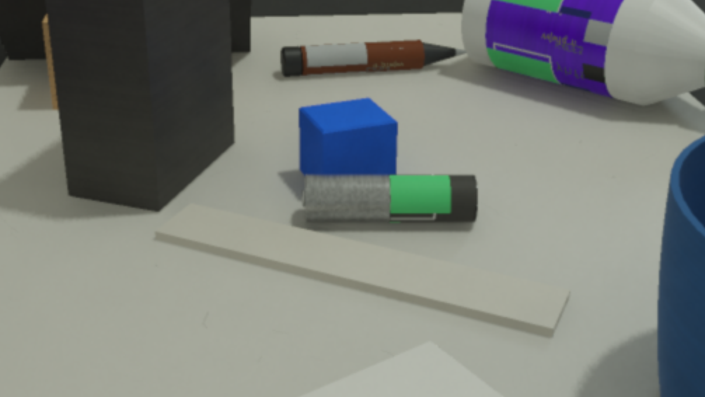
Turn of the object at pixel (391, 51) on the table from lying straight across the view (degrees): 11
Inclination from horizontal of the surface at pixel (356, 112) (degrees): 0
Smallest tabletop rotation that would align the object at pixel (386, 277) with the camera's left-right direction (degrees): 24
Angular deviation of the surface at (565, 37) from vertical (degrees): 8
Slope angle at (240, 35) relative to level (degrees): 51
